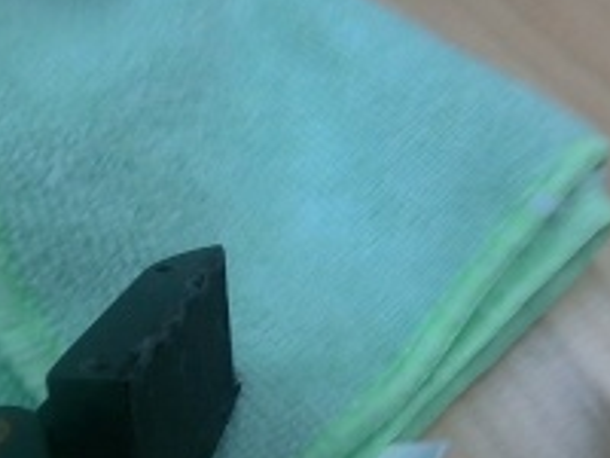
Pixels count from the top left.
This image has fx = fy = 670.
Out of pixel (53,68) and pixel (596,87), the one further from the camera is pixel (596,87).
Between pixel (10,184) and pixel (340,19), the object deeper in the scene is pixel (340,19).
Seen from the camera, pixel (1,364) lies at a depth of 10.4cm.
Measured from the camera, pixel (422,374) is 9.3cm away.
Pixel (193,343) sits 7.8cm from the camera.
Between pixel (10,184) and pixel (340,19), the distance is 6.9cm.
